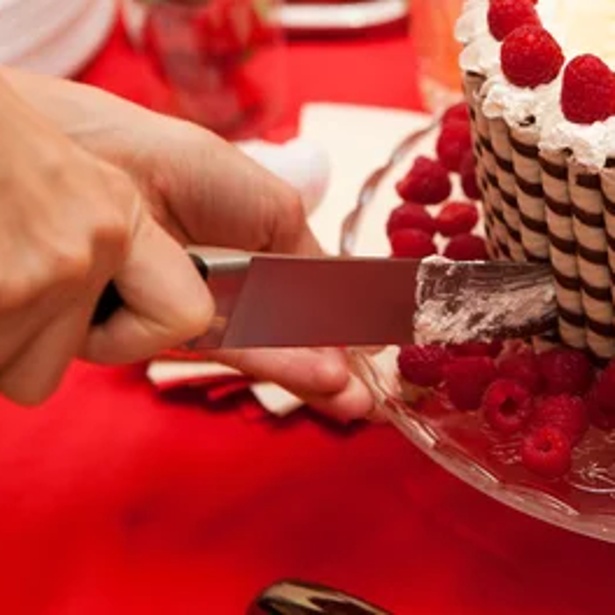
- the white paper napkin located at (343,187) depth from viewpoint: 100.4 cm
